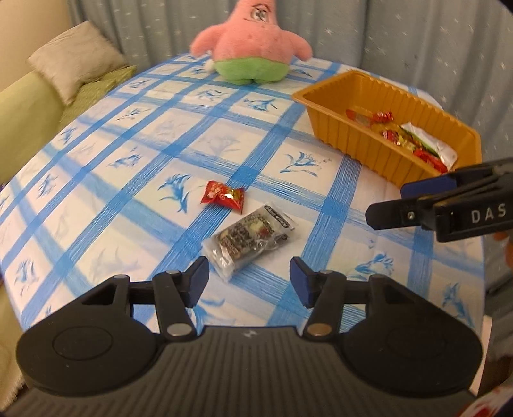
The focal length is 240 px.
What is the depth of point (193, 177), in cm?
29.9
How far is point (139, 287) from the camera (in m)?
0.09
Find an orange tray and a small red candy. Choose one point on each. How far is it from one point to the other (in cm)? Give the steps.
Orange tray: pixel (356, 141), depth: about 27.2 cm
Small red candy: pixel (223, 196), depth: about 25.5 cm
Difference across the image: about 17.6 cm
Depth difference = 27.2 - 25.5 = 1.7 cm
Distance = sqrt(difference across the image^2 + depth difference^2) = sqrt(17.6^2 + 1.7^2) = 17.7 cm
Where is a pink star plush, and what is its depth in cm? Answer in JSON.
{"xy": [253, 42], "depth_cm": 37.3}
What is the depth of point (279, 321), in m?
0.19
